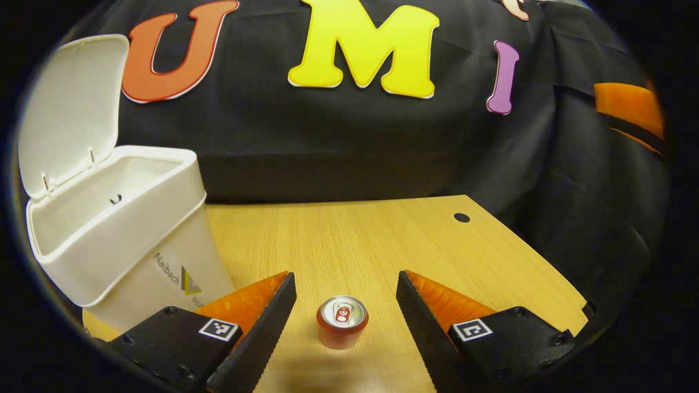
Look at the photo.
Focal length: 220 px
[request] How far apart are the red pop can seen at (342, 323) and the spot at (504, 150) in real space, point to point? Give it in centimeters. Tell me briefly.
[reply] 80.8 centimeters or so.
[request] what is distance of the red pop can seen at (342, 323) to the camera
Give it in centimeters. Tell me briefly.
[reply] 18.9 centimeters or so.
[request] I'm wondering how far the wooden desk seen at (393, 237) is from the spot at (354, 140). Give it in centimeters. Tell me briefly.
[reply] About 27.1 centimeters.
[request] distance camera the spot at (504, 150)
Give it in centimeters. Tell me briefly.
[reply] Approximately 64.8 centimeters.
[request] How far is the wooden desk seen at (393, 237) from where the picture was taken? Give it in centimeters. Tell me briefly.
[reply] Roughly 49.1 centimeters from the viewpoint.
[request] What distance is the spot at (354, 140) from the camera at? Give it in centimeters. Tell me briefly.
[reply] 49.6 centimeters or so.
[request] Find the depth of the spot at (479, 163). Give it in centimeters. Tell me briefly.
[reply] Close to 64.7 centimeters.
[request] What's the depth of the spot at (495, 89) in this frame? Give it in centimeters. Tell me briefly.
[reply] 48.9 centimeters from the camera.
